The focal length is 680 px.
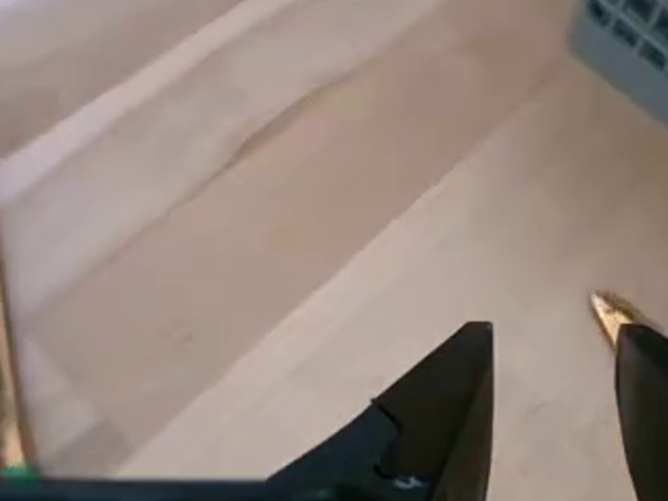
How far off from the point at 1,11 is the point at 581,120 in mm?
194

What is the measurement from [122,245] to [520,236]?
0.381ft

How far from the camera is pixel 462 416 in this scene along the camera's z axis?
74mm

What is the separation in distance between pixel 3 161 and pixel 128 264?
0.051 m

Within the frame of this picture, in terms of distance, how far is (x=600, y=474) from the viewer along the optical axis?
17.3cm

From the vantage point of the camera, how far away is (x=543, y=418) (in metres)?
0.180

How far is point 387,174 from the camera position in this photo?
21.2cm

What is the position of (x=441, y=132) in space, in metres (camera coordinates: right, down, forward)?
(0.035, -0.038, 0.217)

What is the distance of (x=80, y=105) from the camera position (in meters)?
0.227

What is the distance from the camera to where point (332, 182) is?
212 mm

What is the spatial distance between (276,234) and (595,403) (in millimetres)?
104

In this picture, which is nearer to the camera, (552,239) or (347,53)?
(552,239)

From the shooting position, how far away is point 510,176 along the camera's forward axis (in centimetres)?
21.0

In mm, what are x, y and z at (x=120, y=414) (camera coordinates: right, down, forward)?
(-53, 42, 189)

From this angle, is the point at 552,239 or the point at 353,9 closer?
the point at 552,239

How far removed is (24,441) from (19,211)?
66mm

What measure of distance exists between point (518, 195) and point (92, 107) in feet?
0.443

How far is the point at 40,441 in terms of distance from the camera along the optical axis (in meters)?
0.187

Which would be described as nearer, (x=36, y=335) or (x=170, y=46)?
(x=36, y=335)

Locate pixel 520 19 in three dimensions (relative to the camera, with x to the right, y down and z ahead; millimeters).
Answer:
(67, -83, 234)

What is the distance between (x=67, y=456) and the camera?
185 millimetres
